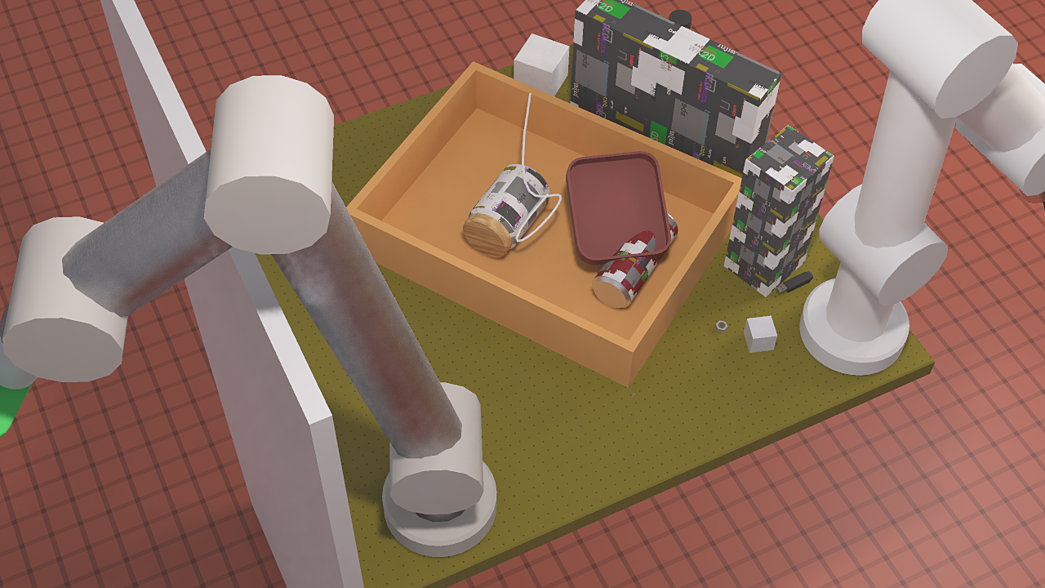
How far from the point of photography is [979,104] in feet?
4.50

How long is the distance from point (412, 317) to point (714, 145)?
437mm

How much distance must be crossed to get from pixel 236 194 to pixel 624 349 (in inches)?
26.18

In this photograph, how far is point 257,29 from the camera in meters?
3.31

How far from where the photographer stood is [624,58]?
1786 millimetres

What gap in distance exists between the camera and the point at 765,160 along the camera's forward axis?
63.98 inches

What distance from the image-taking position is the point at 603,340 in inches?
64.35

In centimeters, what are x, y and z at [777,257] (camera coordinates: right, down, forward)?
(30.4, -4.3, 170.1)

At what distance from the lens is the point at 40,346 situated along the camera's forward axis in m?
1.16

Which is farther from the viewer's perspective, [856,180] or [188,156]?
[856,180]

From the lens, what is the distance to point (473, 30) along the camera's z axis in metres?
3.32

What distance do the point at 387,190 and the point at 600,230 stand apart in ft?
0.90

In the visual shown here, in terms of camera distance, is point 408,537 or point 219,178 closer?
point 219,178

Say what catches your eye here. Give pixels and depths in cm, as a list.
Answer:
- tray [616,204]: 175.7 cm
- can [629,271]: 171.5 cm

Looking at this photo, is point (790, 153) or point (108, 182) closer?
point (790, 153)

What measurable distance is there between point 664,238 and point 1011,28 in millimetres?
1946

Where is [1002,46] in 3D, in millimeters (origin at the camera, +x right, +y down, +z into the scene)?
(433, -223, 1288)

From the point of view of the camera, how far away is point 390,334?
4.169 ft
